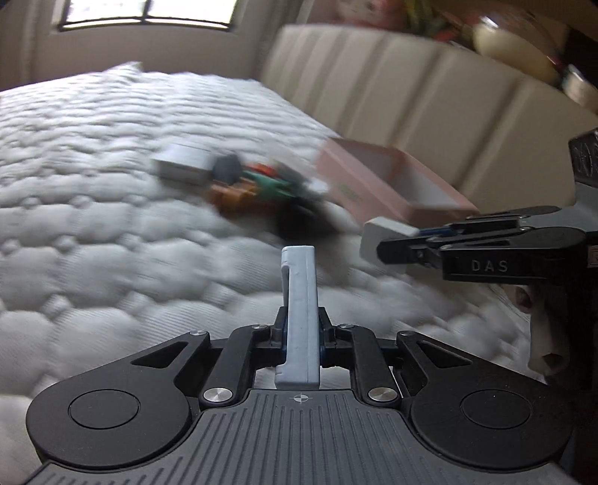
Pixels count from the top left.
### 1000 mm — is the spot at pixel (388, 73) closer than that to the camera? (yes/no)
Yes

### Depth estimate for the spot at pixel (228, 65), please. In mm, please. Reply in plain English.
Relative to the camera, the spot at pixel (228, 65) sits at a depth of 1721 mm.

### Which is closest to the camera between the spot at pixel (190, 109) and the spot at pixel (70, 143)? Reply in plain English.
Looking at the spot at pixel (190, 109) and the spot at pixel (70, 143), what sits nearer the lens is the spot at pixel (70, 143).

### Work out how far the spot at pixel (380, 288) is from the camera's viewpoint. In mm, please. Reply in plain English.
By my estimate, the spot at pixel (380, 288) is 282 mm from the camera.

### Depth estimate for the spot at pixel (287, 191), please. In mm, please. Reply in plain English.
From the lens, the spot at pixel (287, 191) is about 334 mm away.

### the depth at the spot at pixel (455, 144) (mm)? Reply in plain English.
In camera coordinates, the spot at pixel (455, 144) has a depth of 423 mm.

### How far from the spot at pixel (388, 73) is the spot at pixel (228, 65) (mm)? Reply in plain English.
The Euclidean distance from the spot at pixel (228, 65) to the spot at pixel (388, 73) measures 1674 mm.

### Estimate, in the real 3D scene, the distance from the spot at pixel (70, 143) to the spot at pixel (380, 288). In mm, please. Reply in plain English.
From the spot at pixel (70, 143) to the spot at pixel (380, 288) it is 501 mm.

